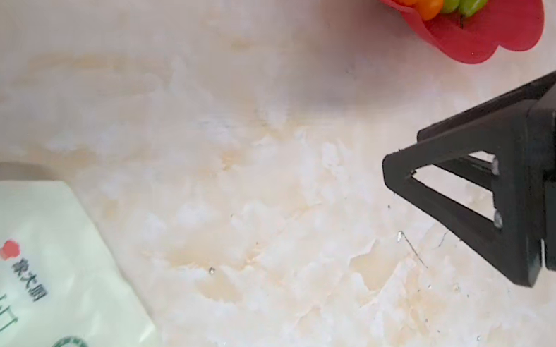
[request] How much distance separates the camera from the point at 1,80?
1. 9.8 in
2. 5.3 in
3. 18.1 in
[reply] 1
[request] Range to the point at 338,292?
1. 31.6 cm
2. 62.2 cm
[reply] 1
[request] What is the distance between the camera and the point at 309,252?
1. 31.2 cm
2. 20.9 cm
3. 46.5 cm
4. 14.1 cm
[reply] 1
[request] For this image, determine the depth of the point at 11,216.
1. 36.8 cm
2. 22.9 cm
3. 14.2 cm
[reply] 2
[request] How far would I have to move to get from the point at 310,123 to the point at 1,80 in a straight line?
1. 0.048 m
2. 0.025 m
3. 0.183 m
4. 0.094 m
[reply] 3
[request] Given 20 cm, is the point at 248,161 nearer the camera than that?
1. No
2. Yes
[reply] 1
